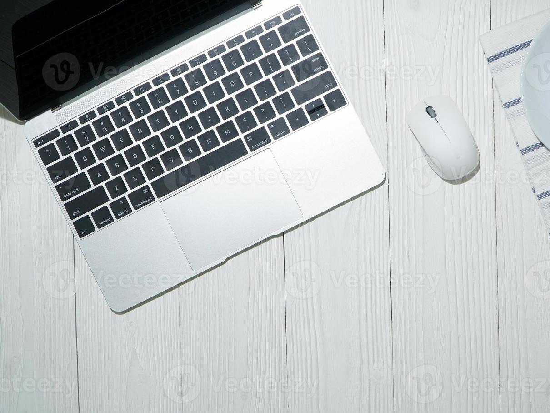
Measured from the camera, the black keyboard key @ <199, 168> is fifty-six centimetres away.
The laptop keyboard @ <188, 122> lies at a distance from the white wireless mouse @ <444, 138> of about twenty-three centimetres.
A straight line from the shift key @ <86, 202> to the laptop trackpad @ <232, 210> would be fourteen centimetres long.
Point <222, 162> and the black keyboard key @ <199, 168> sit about two centimetres from each other.
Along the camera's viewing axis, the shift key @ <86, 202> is fifty-seven centimetres out.
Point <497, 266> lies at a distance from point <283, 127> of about twenty-four centimetres.
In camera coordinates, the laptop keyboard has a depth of fifty-seven centimetres.
